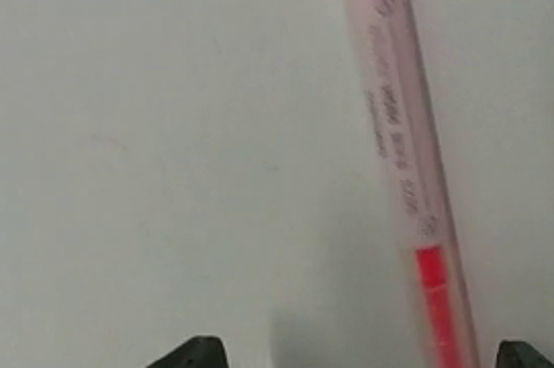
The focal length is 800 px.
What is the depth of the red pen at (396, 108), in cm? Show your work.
True span ≈ 1.1 cm
Endpoints: (371, 114), (429, 102)
Span in pixels = sqrt((429 - 371)^2 + (114 - 102)^2) = 59 px
Distance from the camera = focal length * true span / span in pixels = 800 * 1.1 / 59 = 14.9 cm
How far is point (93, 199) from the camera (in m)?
0.177
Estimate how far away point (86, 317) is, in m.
0.189
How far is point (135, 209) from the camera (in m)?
0.175
